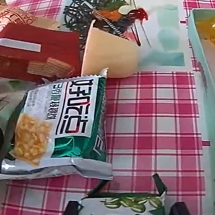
Query: Compute the depth of the surface at 153,44 in camera coordinates.
A. 2.0 inches
B. 4.0 inches
C. 7.9 inches
Result: C. 7.9 inches
Query: The surface at 84,6 and the surface at 26,148: which one is nearer to the camera?
A. the surface at 84,6
B. the surface at 26,148
Result: B. the surface at 26,148
Query: What depth does the camera see the surface at 54,174 at?
A. 5.0 inches
B. 10.7 inches
Result: A. 5.0 inches
Query: Tell me how far into the scene the surface at 63,191 sits, measured from the camera.
A. 8.0 inches
B. 5.4 inches
Result: B. 5.4 inches
Query: Compare the depth of the surface at 17,128 and the surface at 144,0. Which is farther?
A. the surface at 144,0
B. the surface at 17,128
Result: A. the surface at 144,0
